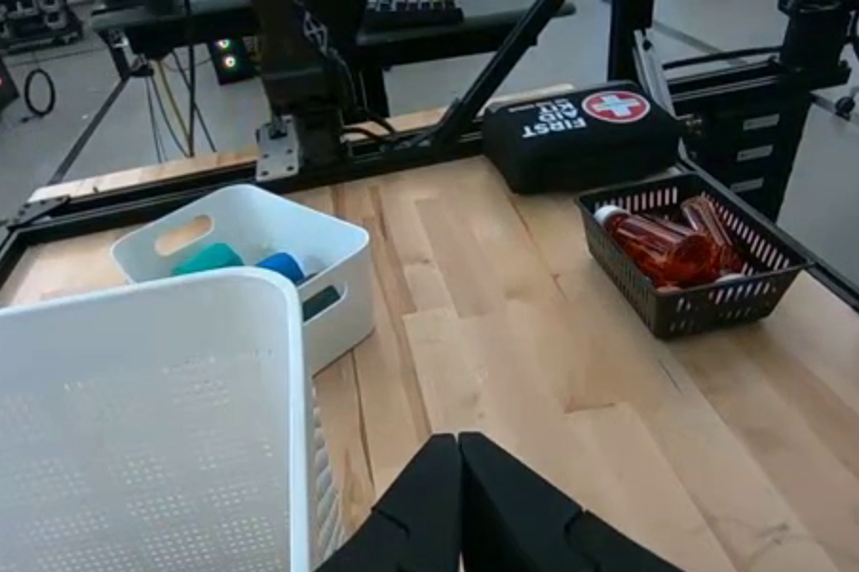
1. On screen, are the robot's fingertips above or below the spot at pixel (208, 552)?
In the image, the robot's fingertips are above the spot at pixel (208, 552).
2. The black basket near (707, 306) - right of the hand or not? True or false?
True.
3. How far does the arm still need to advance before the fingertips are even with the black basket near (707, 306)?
31.5 centimeters from the fingertips.
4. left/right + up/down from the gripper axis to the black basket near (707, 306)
The gripper should go 20.1 centimeters to the right and 6.4 centimeters down.
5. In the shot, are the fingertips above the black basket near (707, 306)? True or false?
False.
